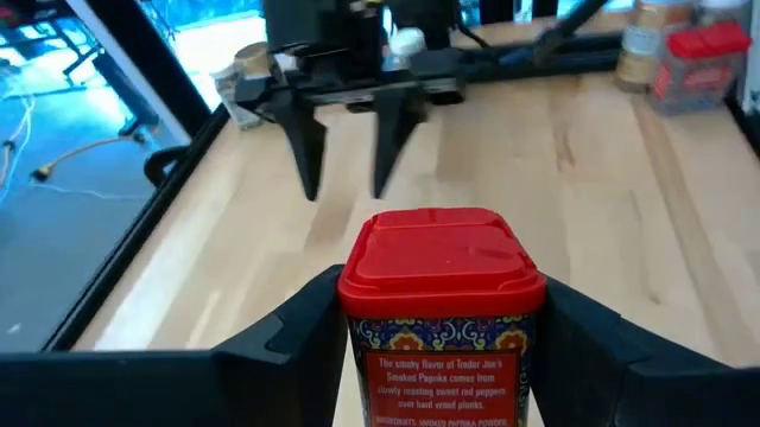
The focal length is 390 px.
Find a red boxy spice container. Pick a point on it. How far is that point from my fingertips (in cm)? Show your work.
Where the fingertips would meet: pixel (419, 284), depth ≈ 11.0 cm
Red boxy spice container: pixel (442, 285), depth ≈ 8.1 cm
Forward = object depth - fingertip depth = 8.1 - 11.0 = -2.9 cm
Right of the fingertips ≈ 0.2 cm
Down from the fingertips ≈ -0.5 cm
Total distance = √(forward² + right² + down²) = √((-2.9)² + 0.2² + (-0.5)²) = 2.9 cm
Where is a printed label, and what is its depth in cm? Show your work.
Location: (434, 390)
Opposite edges: (368, 389), (515, 389)
Size in the image = 515 - 368 = 147 px
Physical size ≈ 3.3 cm
Distance = focal length × physical size / size in the image = 390 × 3.3 / 147 = 8.8 cm
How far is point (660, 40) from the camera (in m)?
0.424
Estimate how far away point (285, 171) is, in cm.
54.7
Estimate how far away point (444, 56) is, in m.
0.248
